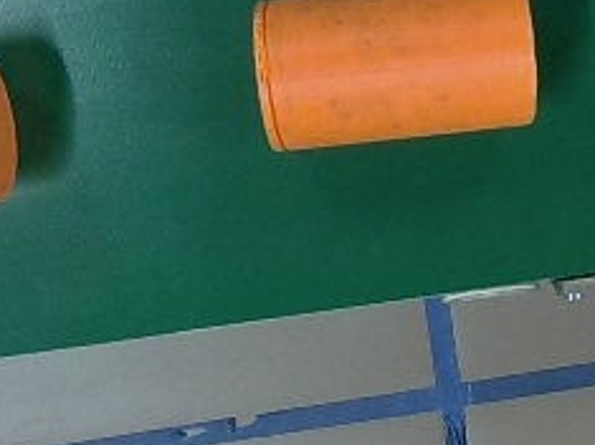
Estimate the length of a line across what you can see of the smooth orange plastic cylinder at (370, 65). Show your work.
Physical size ≈ 8.1 cm
Opposite edges: (259, 78), (533, 47)
Size in pixels = √((533 − 259)² + (78 − 47)²) = 276 px
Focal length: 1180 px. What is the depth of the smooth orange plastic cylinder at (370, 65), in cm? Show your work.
Distance from the camera = focal length × physical size ÷ size in pixels = 1180 × 8.1 ÷ 276 = 34.6 cm
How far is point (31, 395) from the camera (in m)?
0.47
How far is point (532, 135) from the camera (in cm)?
38.0
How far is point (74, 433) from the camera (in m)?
0.48
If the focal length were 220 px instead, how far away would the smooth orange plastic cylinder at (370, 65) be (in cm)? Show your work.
Distance from the camera = focal length × physical size ÷ size in pixels = 220 × 8.1 ÷ 276 = 6.5 cm
